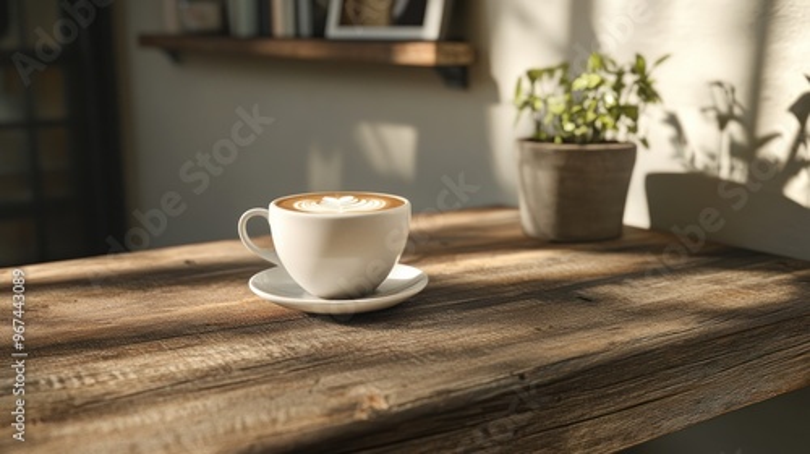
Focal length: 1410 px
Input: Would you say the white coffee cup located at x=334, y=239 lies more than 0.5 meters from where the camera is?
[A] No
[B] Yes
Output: [B] Yes
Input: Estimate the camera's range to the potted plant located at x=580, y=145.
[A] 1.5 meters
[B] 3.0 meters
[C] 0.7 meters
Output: [A] 1.5 meters
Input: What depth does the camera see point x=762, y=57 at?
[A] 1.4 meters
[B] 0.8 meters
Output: [A] 1.4 meters
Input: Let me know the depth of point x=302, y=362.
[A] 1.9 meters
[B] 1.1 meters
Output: [B] 1.1 meters
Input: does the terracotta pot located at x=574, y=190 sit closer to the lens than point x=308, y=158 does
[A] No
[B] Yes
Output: [B] Yes
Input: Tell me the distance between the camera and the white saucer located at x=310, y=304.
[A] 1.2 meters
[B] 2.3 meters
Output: [A] 1.2 meters
